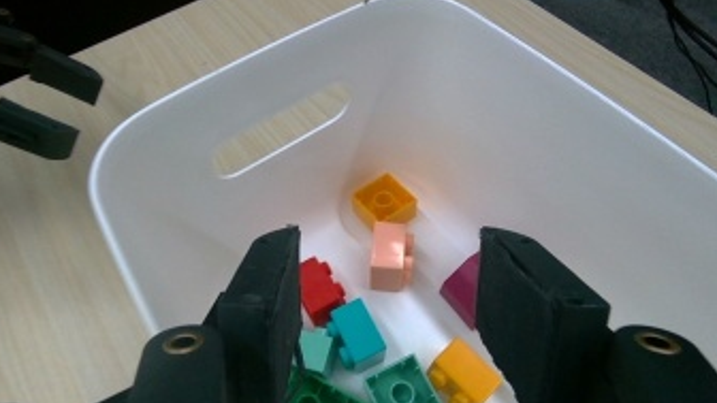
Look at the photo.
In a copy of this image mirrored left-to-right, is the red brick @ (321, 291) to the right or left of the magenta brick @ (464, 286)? right
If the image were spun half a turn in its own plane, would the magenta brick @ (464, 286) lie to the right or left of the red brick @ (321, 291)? left
